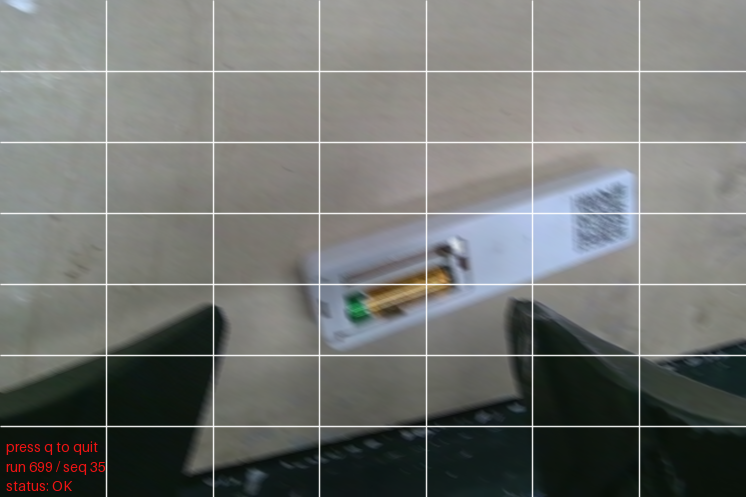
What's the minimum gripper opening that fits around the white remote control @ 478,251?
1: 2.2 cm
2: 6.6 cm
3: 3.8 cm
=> 3
